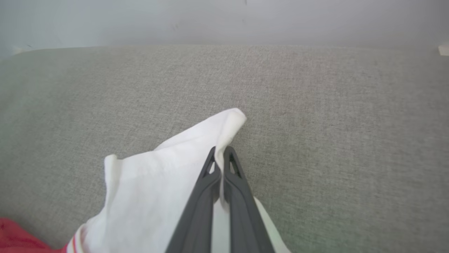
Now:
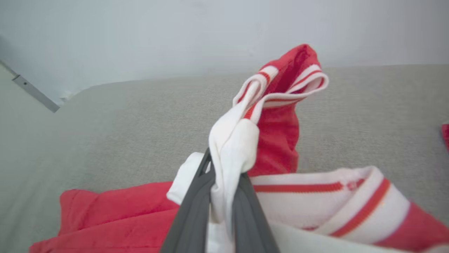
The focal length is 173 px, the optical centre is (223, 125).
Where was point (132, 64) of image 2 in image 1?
[67, 16]
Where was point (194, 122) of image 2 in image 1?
[94, 192]
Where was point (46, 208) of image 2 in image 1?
out of view
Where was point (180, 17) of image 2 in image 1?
out of view
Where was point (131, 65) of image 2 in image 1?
[65, 17]
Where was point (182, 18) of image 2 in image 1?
out of view
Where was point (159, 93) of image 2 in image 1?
[60, 103]
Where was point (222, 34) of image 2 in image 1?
out of view
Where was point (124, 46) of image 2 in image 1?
out of view
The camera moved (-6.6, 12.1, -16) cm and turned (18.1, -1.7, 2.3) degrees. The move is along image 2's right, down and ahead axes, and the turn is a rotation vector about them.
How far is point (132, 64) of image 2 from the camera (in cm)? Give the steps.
In image 1: (67, 16)
Lens distortion: too large to triangulate
Depth by eye ≈ 72.0 cm
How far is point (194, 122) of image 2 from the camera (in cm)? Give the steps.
In image 1: (94, 192)
Lens distortion: small
With the camera's turn undone = (94, 192) rotated by (-18.1, 1.7, -2.3) degrees = (81, 270)
Shift in y = 270 - 122 = 148 px
Pixels from centre = 270 - 125 = 145 px
Depth = (focal length * move down - pixels from centre * move ahead) / shift = (173 * 12.1 - 145 * (-16)) / 148 = (2093.3 - (-2320)) / 148 = 4413.3 / 148 = 29.8 cm
